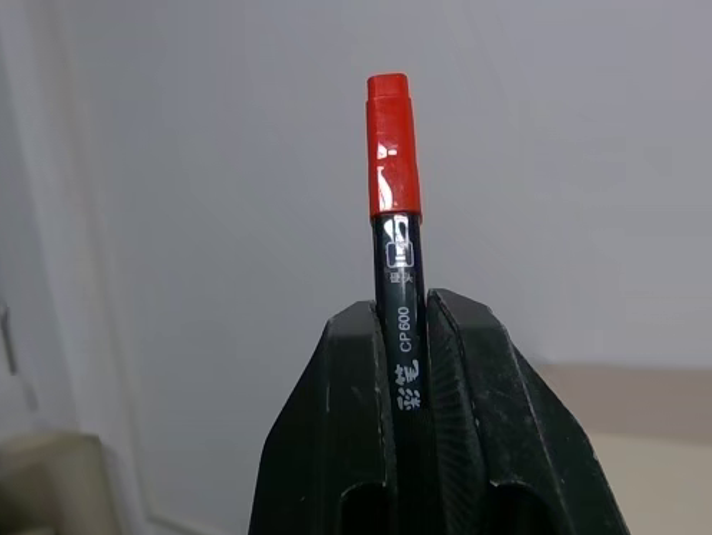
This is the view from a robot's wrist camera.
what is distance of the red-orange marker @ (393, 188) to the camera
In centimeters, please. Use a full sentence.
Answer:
In this image, the depth of the red-orange marker @ (393, 188) is roughly 10.2 cm.
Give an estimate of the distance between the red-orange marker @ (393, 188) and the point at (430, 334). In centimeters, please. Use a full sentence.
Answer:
The red-orange marker @ (393, 188) and the point at (430, 334) sit about 2.9 cm from each other.
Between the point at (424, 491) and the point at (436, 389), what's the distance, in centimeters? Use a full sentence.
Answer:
The segment joining the point at (424, 491) and the point at (436, 389) has a length of 1.3 cm.
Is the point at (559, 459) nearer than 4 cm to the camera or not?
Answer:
no
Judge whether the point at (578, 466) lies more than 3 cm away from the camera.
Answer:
yes
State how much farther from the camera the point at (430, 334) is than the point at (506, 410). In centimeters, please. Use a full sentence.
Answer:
Seen from the camera, the point at (430, 334) lies further off than the point at (506, 410) by about 2.4 cm.
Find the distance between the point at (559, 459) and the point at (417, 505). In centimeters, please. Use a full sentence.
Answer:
Between the point at (559, 459) and the point at (417, 505), the distance is 2.0 cm.
